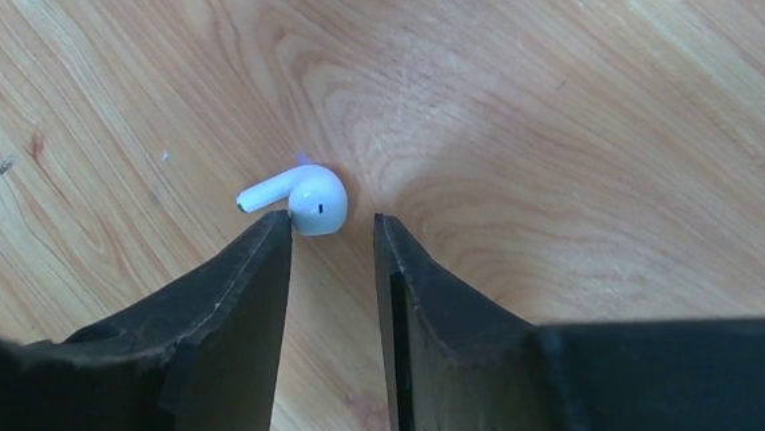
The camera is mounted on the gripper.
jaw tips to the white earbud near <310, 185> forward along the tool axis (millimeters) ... 10
